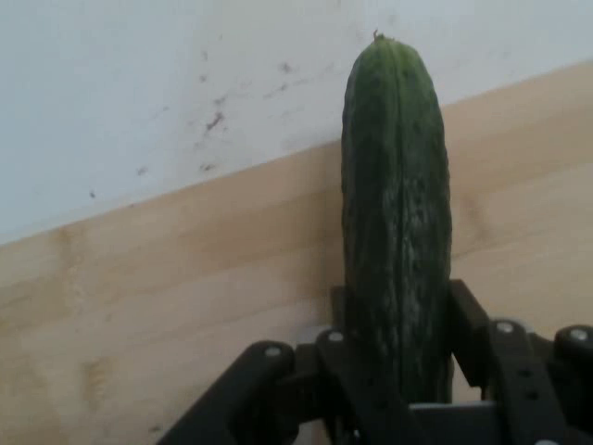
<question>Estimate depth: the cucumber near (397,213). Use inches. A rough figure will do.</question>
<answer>approx. 6 in</answer>
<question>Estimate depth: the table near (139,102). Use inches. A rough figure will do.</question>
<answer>approx. 12 in</answer>
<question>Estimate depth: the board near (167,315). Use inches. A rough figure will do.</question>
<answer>approx. 10 in</answer>
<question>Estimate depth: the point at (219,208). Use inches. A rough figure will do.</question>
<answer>approx. 11 in</answer>
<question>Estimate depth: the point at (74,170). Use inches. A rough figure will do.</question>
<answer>approx. 12 in</answer>
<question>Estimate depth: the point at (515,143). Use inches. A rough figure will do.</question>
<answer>approx. 10 in</answer>
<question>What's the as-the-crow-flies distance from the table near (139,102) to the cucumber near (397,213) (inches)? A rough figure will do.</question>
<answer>approx. 8 in</answer>
